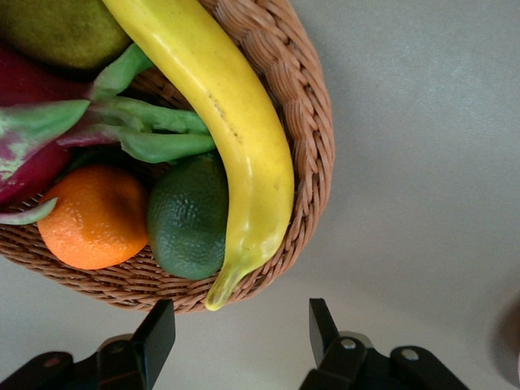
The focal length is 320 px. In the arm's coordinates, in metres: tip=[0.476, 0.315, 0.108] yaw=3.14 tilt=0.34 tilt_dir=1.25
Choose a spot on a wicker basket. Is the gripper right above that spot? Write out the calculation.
Wicker basket: at (266, 28)
Spot straight below the gripper: (261, 212)
Gap right in the picture: about 0.011 m
Gap up in the picture: about 0.132 m
Picture right, in the arm's axes = (cos(yaw), sin(yaw)) = (cos(3.14), sin(3.14)) = (-1.000, 0.002)
Picture up, in the arm's axes = (-sin(yaw), cos(yaw)) = (-0.002, -1.000)
Move = gap right * picture right + gap up * picture up = 0.011 * (-1.000, 0.002) + 0.132 * (-0.002, -1.000) = (-0.011, -0.132) m
Goal = tip + move = (0.476, 0.315) + (-0.011, -0.132) = (0.465, 0.183) m
Distance to move = sqrt((-0.011)^2 + (-0.132)^2) = 0.132 m
Lined up (within 0.02 m)? 0.132 >= 0.02, so no
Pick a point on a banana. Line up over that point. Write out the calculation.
Banana: at (175, 32)
Spot straight below the gripper: (261, 212)
Gap right in the picture: about -0.033 m
Gap up in the picture: about 0.132 m
Picture right, in the arm's axes = (cos(yaw), sin(yaw)) = (cos(3.14), sin(3.14)) = (-1.000, 0.002)
Picture up, in the arm's axes = (-sin(yaw), cos(yaw)) = (-0.002, -1.000)
Move = gap right * picture right + gap up * picture up = -0.033 * (-1.000, 0.002) + 0.132 * (-0.002, -1.000) = (0.033, -0.132) m
Goal = tip + move = (0.476, 0.315) + (0.033, -0.132) = (0.509, 0.183) m
Distance to move = sqrt(0.033^2 + (-0.132)^2) = 0.136 m
Lined up to begin with (within 0.02 m)? 0.136 >= 0.02, so no
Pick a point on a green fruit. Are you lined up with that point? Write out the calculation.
Green fruit: at (188, 203)
Spot straight below the gripper: (261, 212)
Gap right in the picture: about -0.035 m
Gap up in the picture: about 0.042 m
Picture right, in the arm's axes = (cos(yaw), sin(yaw)) = (cos(3.14), sin(3.14)) = (-1.000, 0.002)
Picture up, in the arm's axes = (-sin(yaw), cos(yaw)) = (-0.002, -1.000)
Move = gap right * picture right + gap up * picture up = -0.035 * (-1.000, 0.002) + 0.042 * (-0.002, -1.000) = (0.035, -0.042) m
Goal = tip + move = (0.476, 0.315) + (0.035, -0.042) = (0.511, 0.273) m
Distance to move = sqrt(0.035^2 + (-0.042)^2) = 0.055 m
Lined up (within 0.02 m)? 0.055 >= 0.02, so no
